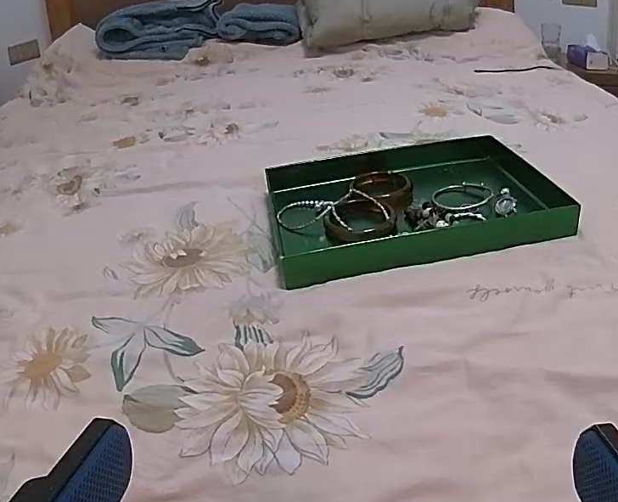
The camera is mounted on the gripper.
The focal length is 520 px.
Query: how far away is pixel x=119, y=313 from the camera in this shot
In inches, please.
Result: It's 17.5 in away.
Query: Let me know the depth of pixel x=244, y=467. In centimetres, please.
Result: Approximately 29.2 cm.
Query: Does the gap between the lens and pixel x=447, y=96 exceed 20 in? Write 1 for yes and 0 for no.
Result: 1
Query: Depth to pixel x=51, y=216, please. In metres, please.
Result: Roughly 0.667 m from the viewpoint.
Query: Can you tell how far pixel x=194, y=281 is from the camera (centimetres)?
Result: About 47.7 cm from the camera.
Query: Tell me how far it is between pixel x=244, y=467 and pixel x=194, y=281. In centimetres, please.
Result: approx 22.1 cm
